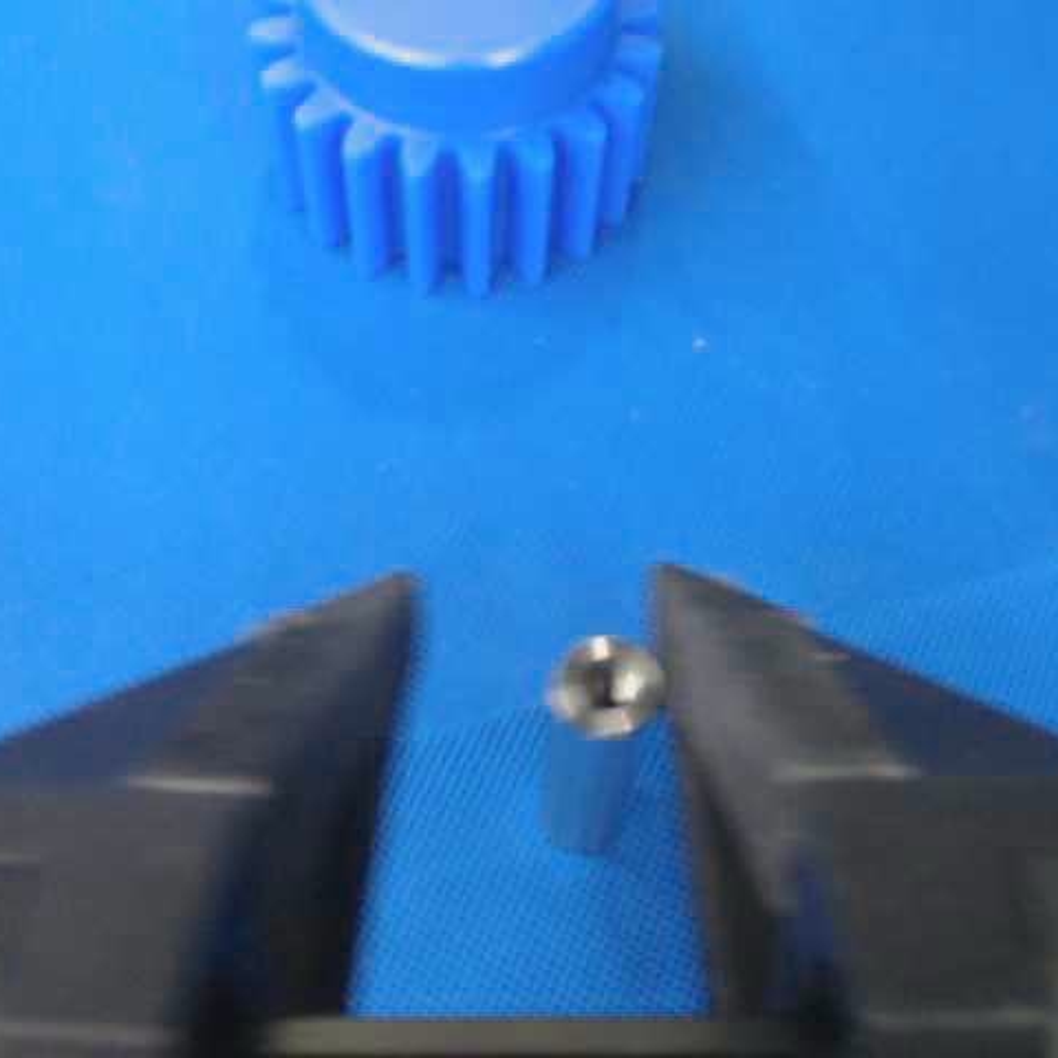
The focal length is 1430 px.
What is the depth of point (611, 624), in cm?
21.0
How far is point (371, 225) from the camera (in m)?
0.227
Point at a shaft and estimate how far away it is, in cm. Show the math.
Pixel: (600, 739)
Edges: (548, 729), (634, 757)
Apparent size = sqrt((634 - 548)^2 + (757 - 729)^2) = 90 px
True size ≈ 1.0 cm
Depth = focal length * true size / apparent size = 1430 * 1.0 / 90 = 15.9 cm
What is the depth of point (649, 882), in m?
0.192
